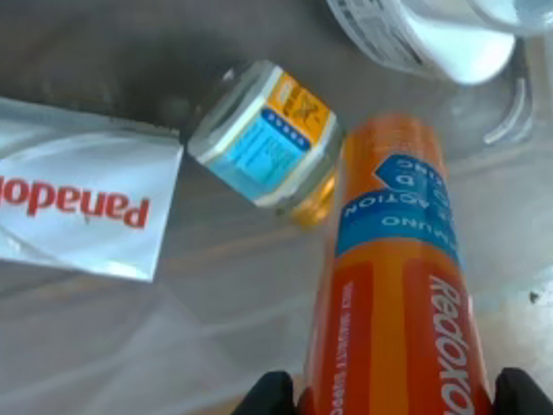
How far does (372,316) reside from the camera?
0.096 meters

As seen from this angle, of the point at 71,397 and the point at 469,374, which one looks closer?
the point at 469,374

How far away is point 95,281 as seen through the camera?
28.3 centimetres

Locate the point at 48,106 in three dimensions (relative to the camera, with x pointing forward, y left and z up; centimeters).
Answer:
(26.2, 8.1, 3.7)

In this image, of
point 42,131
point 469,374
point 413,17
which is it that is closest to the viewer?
point 469,374

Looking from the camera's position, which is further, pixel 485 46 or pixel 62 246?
pixel 62 246

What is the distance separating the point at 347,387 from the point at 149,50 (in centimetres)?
20.0

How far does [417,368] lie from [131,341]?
223 mm

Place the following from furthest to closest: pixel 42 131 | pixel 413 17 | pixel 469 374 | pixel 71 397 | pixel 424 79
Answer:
1. pixel 71 397
2. pixel 424 79
3. pixel 42 131
4. pixel 413 17
5. pixel 469 374

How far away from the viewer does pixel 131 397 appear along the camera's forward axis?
0.984 ft

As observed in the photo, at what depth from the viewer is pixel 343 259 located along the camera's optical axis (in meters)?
0.114

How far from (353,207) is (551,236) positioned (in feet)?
0.676

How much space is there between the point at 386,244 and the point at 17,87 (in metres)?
0.191

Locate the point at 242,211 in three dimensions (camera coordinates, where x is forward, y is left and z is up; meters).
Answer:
(0.280, 0.012, -0.001)

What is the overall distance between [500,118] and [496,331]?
0.337 feet

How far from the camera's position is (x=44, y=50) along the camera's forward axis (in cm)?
25.6

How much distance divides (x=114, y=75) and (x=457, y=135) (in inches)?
5.47

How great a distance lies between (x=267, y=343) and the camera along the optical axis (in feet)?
0.982

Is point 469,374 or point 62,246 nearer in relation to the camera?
point 469,374

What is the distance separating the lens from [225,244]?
284mm

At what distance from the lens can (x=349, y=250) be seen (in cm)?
11.5

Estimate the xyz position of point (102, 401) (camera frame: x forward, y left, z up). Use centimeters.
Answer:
(29.9, 7.0, -8.0)

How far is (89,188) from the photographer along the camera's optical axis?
0.776ft
